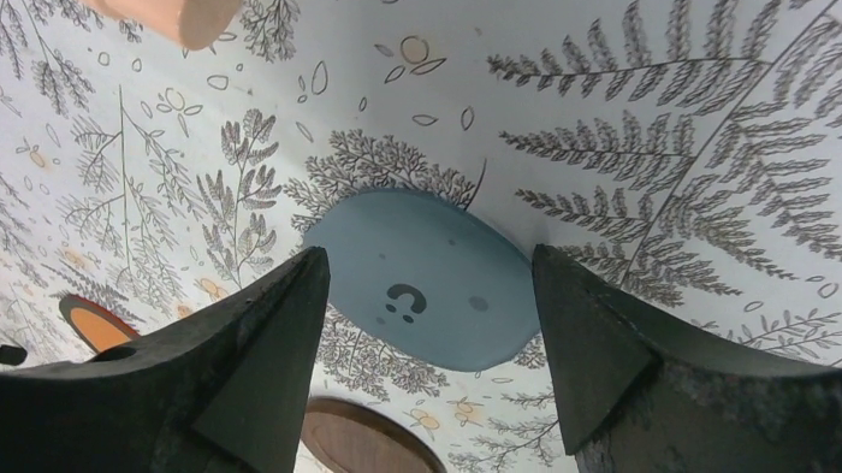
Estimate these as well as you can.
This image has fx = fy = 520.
(1) Estimate the distance between the fingertips and the grey-blue coaster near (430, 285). (Unit: millimetres) Roughly is fine.
Solution: 30
